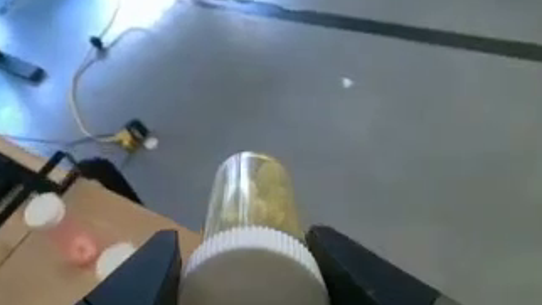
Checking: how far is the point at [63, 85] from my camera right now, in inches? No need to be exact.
Around 88in
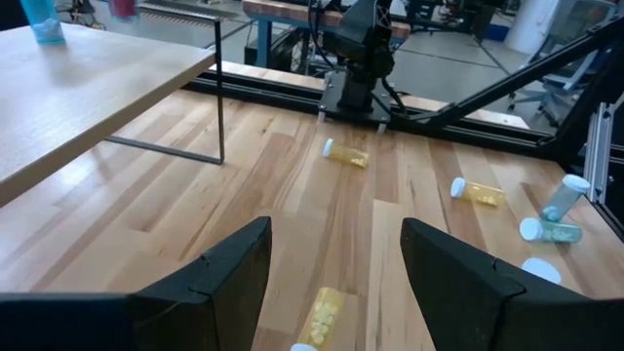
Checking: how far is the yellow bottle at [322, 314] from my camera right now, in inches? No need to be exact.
Around 11in
